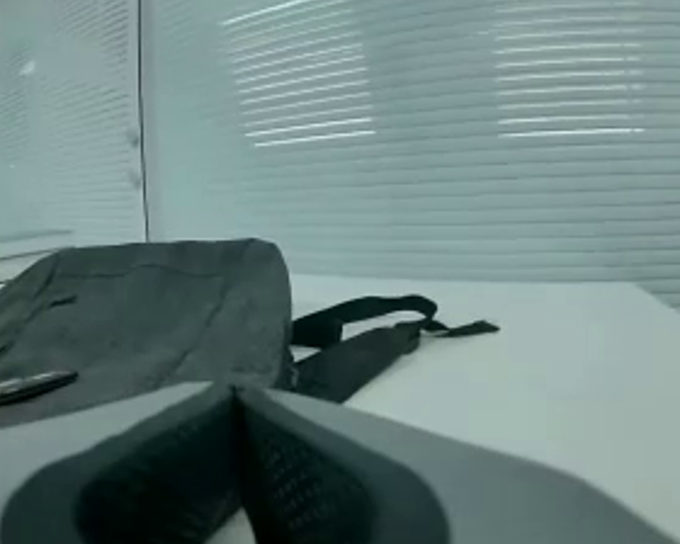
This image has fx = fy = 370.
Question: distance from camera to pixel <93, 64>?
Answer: 698 millimeters

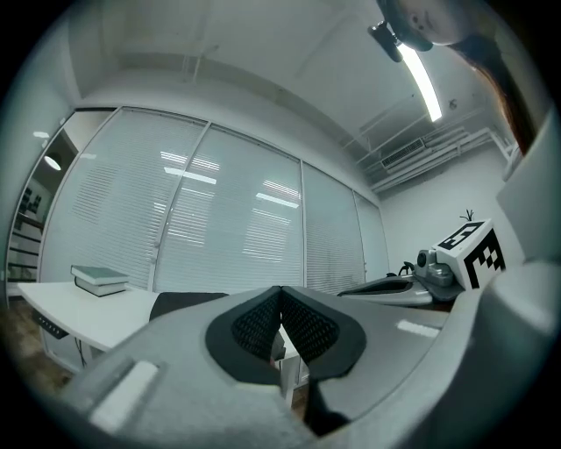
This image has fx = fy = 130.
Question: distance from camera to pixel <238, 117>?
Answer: 1310 millimeters

